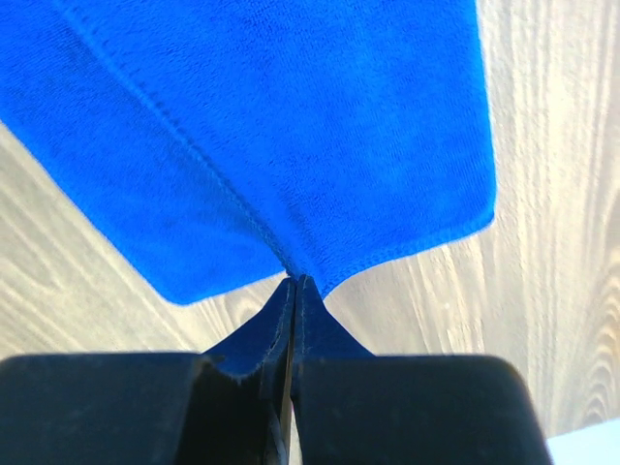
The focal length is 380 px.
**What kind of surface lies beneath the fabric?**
The fabric is over a light surface with a wood-grain pattern.

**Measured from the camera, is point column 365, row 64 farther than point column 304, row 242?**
no

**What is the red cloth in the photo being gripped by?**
The cloth is blue, not red; black gripper jaws hold it.

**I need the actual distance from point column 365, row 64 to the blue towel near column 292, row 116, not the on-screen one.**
3.3 centimetres

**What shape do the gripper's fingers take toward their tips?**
The fingers taper to a narrow point.

